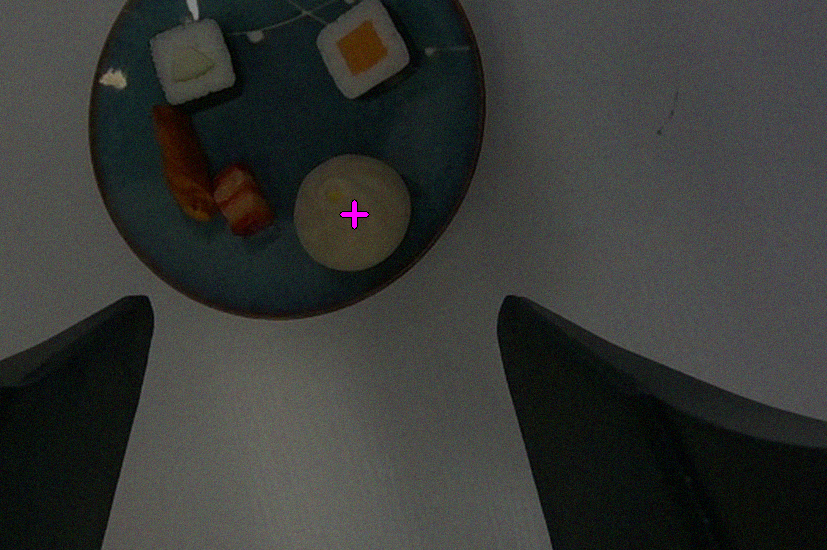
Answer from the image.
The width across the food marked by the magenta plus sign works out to 2.2 inches.
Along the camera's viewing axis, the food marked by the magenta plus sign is 11.3 inches out.
